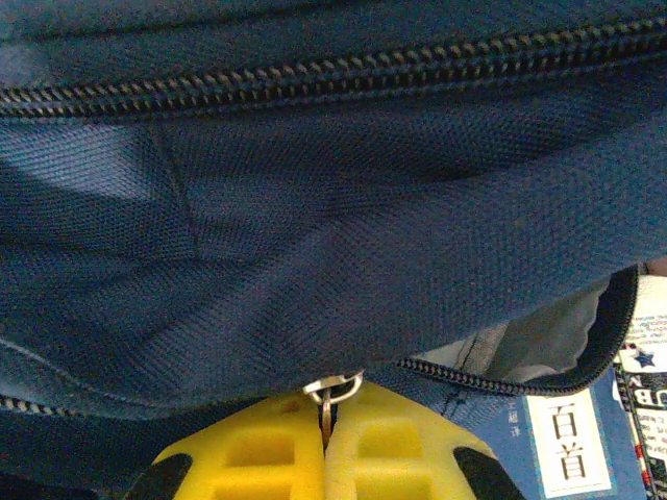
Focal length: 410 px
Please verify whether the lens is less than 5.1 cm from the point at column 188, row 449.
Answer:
No.
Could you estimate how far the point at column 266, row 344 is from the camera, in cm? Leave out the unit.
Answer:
6.9
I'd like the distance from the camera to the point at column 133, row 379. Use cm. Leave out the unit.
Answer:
7.0
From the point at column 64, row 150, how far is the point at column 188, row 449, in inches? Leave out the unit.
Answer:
2.2
